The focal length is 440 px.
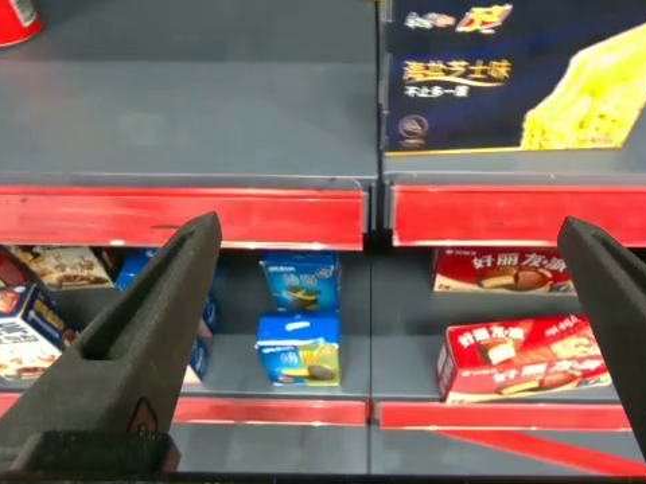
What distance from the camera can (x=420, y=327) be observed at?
616 millimetres

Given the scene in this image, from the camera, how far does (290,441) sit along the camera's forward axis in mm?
788

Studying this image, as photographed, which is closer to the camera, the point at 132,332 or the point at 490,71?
the point at 132,332

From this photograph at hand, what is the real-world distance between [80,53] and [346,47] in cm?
22.8

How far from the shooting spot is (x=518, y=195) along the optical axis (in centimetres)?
27.5

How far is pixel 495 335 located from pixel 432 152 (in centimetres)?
31.7

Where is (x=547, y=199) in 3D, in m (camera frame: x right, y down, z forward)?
(0.148, -0.028, 0.276)

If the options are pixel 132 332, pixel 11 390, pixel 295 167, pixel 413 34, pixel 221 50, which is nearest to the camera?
pixel 132 332

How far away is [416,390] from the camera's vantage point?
0.565 meters

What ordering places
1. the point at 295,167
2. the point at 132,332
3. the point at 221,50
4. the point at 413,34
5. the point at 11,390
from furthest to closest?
the point at 11,390
the point at 221,50
the point at 295,167
the point at 413,34
the point at 132,332

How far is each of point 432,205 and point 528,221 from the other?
69 mm

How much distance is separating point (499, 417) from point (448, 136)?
43.8cm

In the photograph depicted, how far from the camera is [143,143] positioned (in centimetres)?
30.8

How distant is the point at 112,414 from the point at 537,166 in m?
0.281

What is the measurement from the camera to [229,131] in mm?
311

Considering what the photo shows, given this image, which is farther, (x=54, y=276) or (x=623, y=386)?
(x=54, y=276)

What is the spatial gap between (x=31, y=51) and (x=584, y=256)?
0.462 m

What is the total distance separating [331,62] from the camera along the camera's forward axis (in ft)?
1.178

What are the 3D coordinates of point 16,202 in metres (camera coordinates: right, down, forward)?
(-0.193, -0.025, 0.294)

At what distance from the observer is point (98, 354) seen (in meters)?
0.081

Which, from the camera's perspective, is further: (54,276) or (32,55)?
(54,276)

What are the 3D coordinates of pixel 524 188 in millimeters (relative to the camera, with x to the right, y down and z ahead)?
(131, -35, 273)

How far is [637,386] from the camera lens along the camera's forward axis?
83 millimetres
